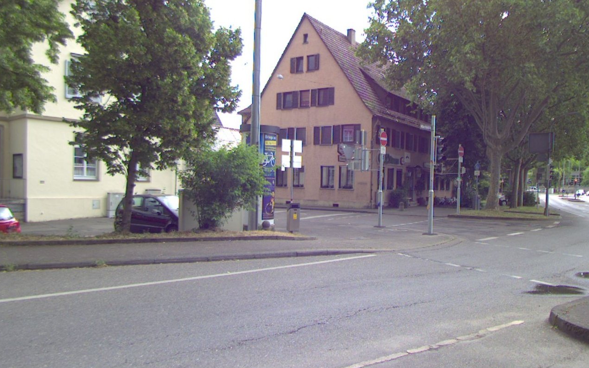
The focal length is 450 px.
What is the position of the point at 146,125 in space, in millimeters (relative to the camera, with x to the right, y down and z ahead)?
(-3794, -1439, 11999)

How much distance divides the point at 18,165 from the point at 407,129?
27466 millimetres

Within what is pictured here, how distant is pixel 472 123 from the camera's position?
33.8m

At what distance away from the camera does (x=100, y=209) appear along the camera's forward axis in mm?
23400

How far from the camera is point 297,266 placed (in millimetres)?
8605

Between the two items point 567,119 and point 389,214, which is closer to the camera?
point 389,214

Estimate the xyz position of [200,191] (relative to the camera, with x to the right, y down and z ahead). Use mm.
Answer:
(-2514, 197, 12470)

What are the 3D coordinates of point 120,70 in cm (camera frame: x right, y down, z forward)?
(-381, -239, 1029)

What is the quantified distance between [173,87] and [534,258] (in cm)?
875

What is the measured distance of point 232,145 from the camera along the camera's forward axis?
12.3 m

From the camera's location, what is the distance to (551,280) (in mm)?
7637

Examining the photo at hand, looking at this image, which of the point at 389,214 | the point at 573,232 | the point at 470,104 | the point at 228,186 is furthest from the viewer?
the point at 470,104

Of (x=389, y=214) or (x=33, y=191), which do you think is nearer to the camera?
(x=33, y=191)

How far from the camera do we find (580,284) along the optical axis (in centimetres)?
735

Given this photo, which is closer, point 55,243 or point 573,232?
point 55,243

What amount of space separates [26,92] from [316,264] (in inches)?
404

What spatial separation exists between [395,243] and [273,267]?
4.98 m

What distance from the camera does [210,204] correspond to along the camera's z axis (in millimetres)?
11995

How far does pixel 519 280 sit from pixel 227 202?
24.8 feet

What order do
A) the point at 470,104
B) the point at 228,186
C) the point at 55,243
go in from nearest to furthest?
the point at 55,243, the point at 228,186, the point at 470,104

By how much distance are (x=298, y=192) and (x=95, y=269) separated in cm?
2830

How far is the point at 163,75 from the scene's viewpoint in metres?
10.5

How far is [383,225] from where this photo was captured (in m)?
18.0
